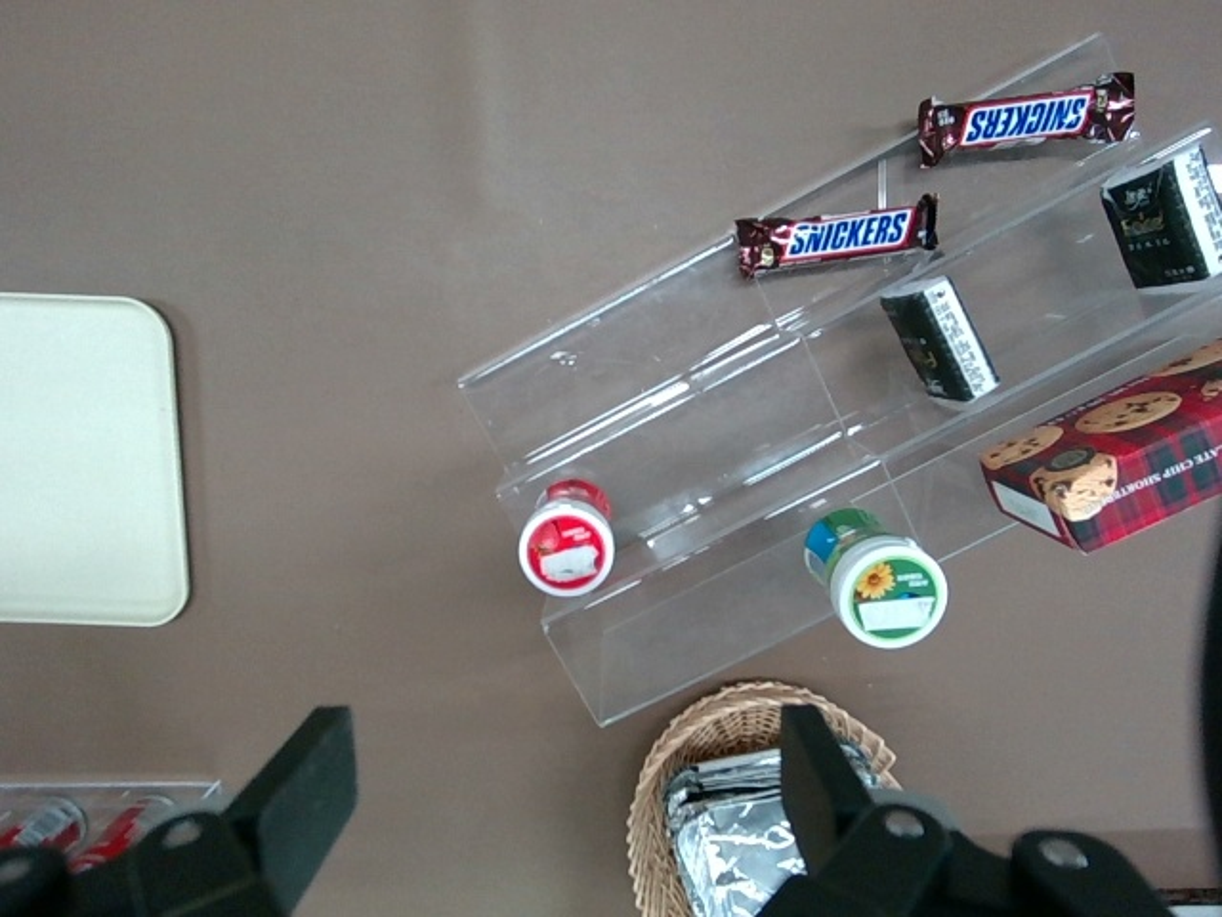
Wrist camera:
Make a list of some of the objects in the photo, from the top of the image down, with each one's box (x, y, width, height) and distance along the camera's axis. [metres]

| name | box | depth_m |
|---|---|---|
| clear acrylic display rack | [458, 134, 754, 592] | 0.576 |
| Snickers chocolate bar | [737, 195, 201, 84] | 0.515 |
| white jar red lid | [517, 481, 98, 117] | 0.405 |
| white jar green lid | [806, 508, 141, 142] | 0.357 |
| wicker basket | [628, 682, 271, 235] | 0.611 |
| silver foil packet | [663, 743, 217, 174] | 0.533 |

